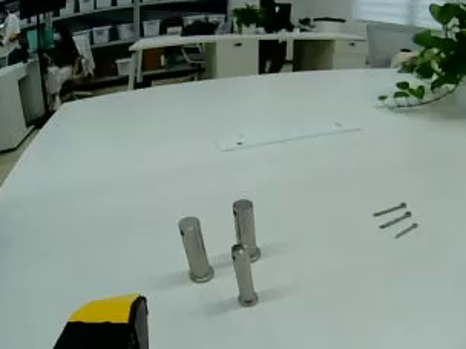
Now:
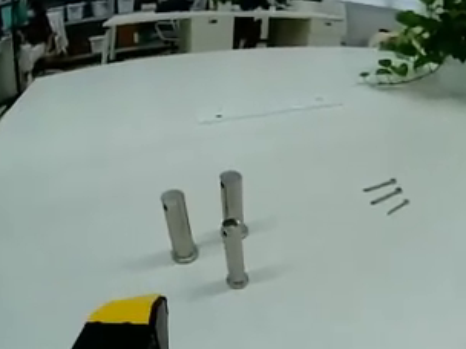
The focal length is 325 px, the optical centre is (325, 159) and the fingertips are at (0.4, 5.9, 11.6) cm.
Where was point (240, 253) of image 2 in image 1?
[249, 275]
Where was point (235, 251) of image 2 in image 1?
[244, 273]
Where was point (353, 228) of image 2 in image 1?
[362, 252]
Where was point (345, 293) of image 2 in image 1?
[351, 314]
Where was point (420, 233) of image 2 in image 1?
[428, 256]
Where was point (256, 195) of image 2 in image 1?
[268, 222]
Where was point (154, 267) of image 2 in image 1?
[172, 284]
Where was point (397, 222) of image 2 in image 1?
[406, 246]
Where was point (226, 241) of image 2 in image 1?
[235, 264]
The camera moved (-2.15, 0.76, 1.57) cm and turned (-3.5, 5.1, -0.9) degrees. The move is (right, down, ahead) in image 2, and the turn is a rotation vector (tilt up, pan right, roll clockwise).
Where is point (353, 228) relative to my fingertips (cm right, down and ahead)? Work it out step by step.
Match in image 1: (362, 252)
Lens distortion: small
Without the rotation = (362, 252) rotated by (3.5, -5.1, 0.9) degrees = (331, 231)
Shift in x = 331 - 353 = -22 px
Pixels from centre = 331 - 325 = 6 px
Depth = (focal length * move right - pixels from centre * move ahead) / shift = (325 * (-2.15) - 6 * 1.57) / (-22) = (-698.75 - 9.42) / (-22) = -708.17 / (-22) = 32.2 cm
Right of the camera: about 2.8 cm
Down from the camera: about 7.0 cm
Offset = (right, down, depth) - fingertips = (2.8, 7.0, 32.2) - (0.4, 5.9, 11.6) = (2.4, 1.1, 20.6) cm
If I closed now, would that point be between the fingertips? no
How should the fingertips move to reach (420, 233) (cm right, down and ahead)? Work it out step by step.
Match in image 1: (428, 256)
Lens distortion: too large to triangulate
Depth by eye: about 32.6 cm
Right of the camera: about 10.0 cm
Down from the camera: about 7.8 cm
Offset = (right, down, depth) - fingertips = (10.0, 7.8, 32.6) - (0.4, 5.9, 11.6) = (9.6, 1.9, 21.0) cm
If I closed now, would that point be between the fingertips? no
